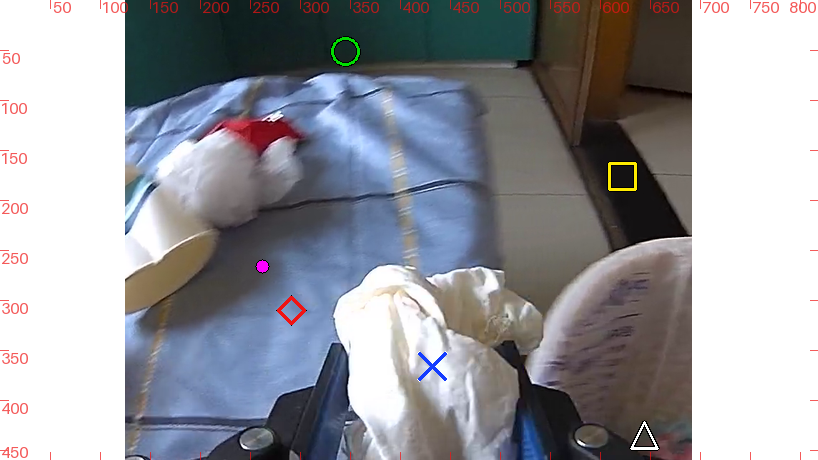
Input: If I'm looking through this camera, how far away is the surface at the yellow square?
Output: 1136 mm.
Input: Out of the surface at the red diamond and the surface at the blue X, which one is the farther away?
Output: The surface at the red diamond.
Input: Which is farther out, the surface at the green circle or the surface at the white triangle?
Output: The surface at the green circle.
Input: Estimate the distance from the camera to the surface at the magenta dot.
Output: 270 mm.
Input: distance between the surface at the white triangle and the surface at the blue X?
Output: 382 mm.
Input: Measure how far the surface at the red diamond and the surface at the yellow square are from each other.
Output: 1135 mm.
